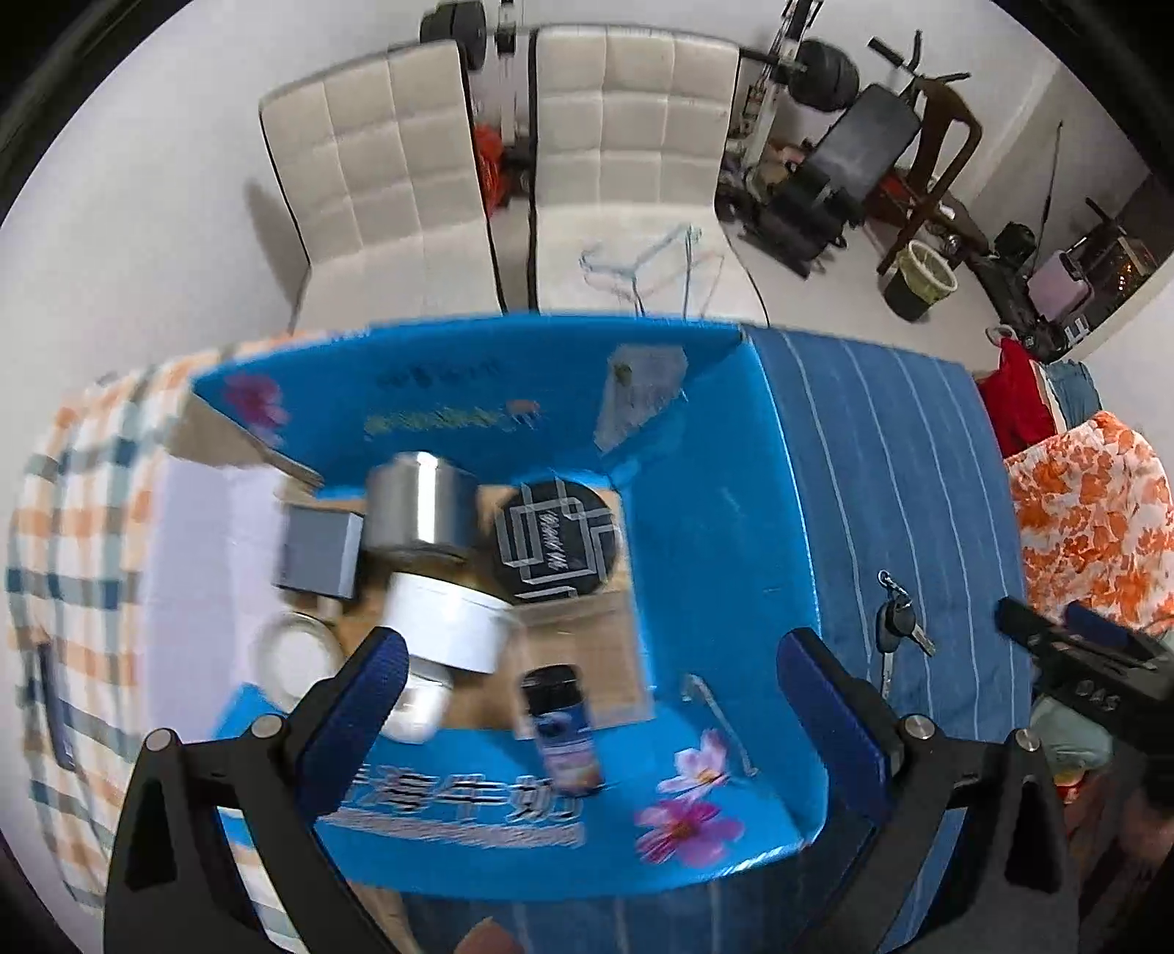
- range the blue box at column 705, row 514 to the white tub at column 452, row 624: 14 cm
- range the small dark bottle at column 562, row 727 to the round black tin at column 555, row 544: 11 cm
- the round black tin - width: 7 cm
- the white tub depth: 21 cm
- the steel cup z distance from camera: 23 cm
